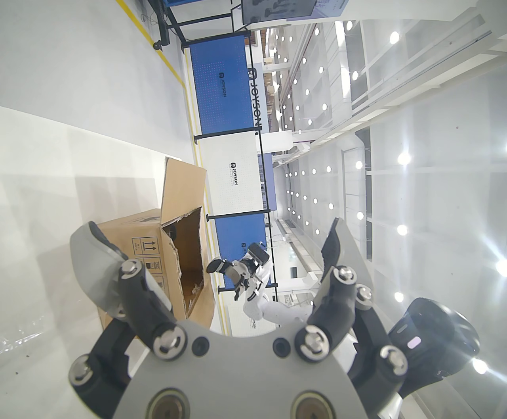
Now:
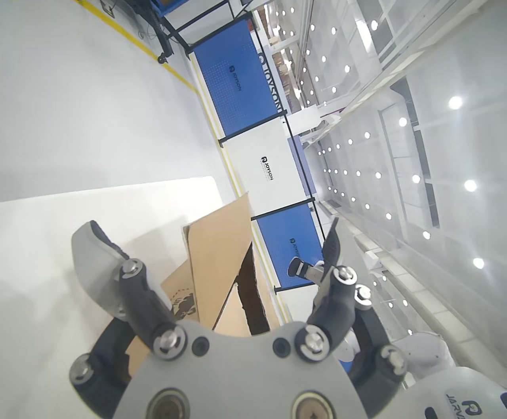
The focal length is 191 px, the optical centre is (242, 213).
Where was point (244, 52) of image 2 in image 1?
[236, 64]
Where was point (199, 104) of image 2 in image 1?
[184, 98]
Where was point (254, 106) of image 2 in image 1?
[234, 115]
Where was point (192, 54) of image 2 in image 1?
[187, 49]
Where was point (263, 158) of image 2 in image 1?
[232, 164]
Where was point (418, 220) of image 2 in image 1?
hidden
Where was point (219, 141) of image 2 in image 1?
[195, 137]
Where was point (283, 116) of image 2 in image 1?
[258, 131]
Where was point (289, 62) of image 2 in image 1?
[277, 85]
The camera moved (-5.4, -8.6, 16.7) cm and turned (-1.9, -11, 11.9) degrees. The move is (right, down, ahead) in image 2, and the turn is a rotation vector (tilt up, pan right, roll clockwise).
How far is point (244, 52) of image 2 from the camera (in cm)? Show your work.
Match in image 1: (236, 64)
Lens distortion: too large to triangulate
Estimated depth ≈ 268.4 cm
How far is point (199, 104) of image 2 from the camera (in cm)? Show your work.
Match in image 1: (184, 98)
Lens distortion: small
Without the rotation = (184, 98) rotated by (1.9, 11, -11.9) degrees = (199, 106)
Disparity in y = 106 − 104 = 2 px, too small to triangulate
Estimated depth ≈ 278.6 cm
